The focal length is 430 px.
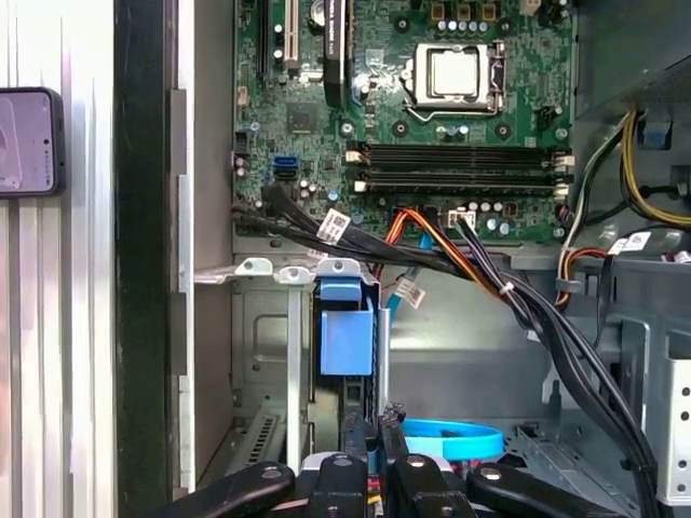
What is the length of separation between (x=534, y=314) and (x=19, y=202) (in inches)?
14.98

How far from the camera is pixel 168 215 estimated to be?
156 millimetres

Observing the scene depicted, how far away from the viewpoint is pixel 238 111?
1.004 feet

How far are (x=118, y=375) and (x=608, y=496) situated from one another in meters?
0.27

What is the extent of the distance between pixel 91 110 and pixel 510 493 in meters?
0.36

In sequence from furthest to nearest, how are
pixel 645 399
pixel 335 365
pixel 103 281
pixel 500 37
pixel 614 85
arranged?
1. pixel 103 281
2. pixel 500 37
3. pixel 614 85
4. pixel 645 399
5. pixel 335 365

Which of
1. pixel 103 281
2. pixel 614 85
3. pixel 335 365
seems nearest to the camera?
pixel 335 365

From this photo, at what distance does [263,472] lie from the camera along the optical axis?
0.10m

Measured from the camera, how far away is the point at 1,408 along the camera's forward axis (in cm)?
33.2

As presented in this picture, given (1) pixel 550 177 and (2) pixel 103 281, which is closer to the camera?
(1) pixel 550 177

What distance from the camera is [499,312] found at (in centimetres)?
33.4

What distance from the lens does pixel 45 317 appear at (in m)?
0.33

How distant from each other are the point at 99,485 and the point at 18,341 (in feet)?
0.43

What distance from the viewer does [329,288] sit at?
169mm

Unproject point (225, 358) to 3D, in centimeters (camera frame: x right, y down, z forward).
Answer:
(-8.6, 6.8, 30.5)

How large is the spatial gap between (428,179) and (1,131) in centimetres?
31.3

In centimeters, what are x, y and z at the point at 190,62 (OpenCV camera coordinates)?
(-5.8, -7.6, 16.0)

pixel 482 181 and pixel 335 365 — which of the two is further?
pixel 482 181

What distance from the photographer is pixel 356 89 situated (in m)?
0.31

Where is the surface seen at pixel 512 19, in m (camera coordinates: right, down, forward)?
(0.121, -0.177, 0.307)

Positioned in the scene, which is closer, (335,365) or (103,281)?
(335,365)

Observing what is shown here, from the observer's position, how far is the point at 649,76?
243 mm

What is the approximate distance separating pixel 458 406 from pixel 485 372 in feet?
0.11
